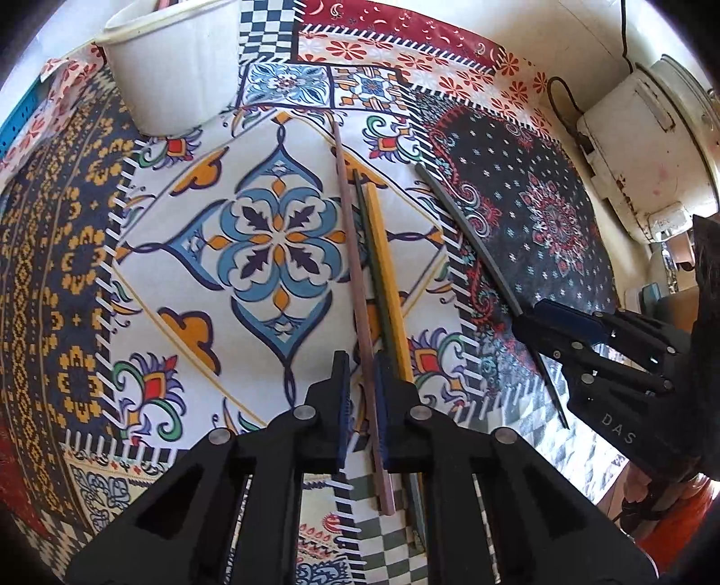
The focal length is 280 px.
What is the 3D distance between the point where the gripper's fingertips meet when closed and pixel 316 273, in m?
0.048

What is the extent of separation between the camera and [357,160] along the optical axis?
159 mm

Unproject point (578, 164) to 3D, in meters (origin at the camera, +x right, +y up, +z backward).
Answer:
(0.305, 0.175, -0.268)

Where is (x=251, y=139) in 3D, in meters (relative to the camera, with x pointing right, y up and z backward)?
(-0.067, 0.093, -0.143)

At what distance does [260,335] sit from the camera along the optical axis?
0.121 m

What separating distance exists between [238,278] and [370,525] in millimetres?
148

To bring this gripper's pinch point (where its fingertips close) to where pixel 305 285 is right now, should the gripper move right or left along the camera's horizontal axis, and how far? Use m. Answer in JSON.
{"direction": "left", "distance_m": 0.026}

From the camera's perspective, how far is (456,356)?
0.145m

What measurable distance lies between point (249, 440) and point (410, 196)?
15.3 cm

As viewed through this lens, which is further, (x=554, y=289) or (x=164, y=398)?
(x=554, y=289)

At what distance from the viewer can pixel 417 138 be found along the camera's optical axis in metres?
0.178

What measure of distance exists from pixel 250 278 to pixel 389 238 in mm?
77

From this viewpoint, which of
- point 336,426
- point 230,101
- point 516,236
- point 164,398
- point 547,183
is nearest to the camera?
point 336,426

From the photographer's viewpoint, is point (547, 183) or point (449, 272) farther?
point (547, 183)

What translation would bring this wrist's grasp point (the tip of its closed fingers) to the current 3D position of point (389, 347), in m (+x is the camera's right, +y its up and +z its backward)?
(0.014, 0.006, -0.004)

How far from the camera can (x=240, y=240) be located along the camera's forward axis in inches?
5.07

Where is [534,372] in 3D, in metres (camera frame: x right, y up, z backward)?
(0.121, -0.058, -0.159)

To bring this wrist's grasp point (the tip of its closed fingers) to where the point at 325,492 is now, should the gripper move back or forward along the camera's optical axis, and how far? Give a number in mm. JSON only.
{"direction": "back", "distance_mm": 21}

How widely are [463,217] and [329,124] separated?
0.108 m

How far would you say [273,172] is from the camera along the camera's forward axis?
0.142 metres

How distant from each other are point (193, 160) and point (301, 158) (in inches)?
2.64

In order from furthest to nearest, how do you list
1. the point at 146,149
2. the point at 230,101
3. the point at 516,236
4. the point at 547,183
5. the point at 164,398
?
the point at 547,183 > the point at 516,236 > the point at 230,101 > the point at 146,149 > the point at 164,398

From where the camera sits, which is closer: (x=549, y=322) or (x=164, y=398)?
(x=164, y=398)

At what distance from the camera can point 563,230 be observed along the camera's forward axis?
208mm

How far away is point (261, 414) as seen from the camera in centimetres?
11.2

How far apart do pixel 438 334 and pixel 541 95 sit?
415mm

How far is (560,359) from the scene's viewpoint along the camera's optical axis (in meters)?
0.117
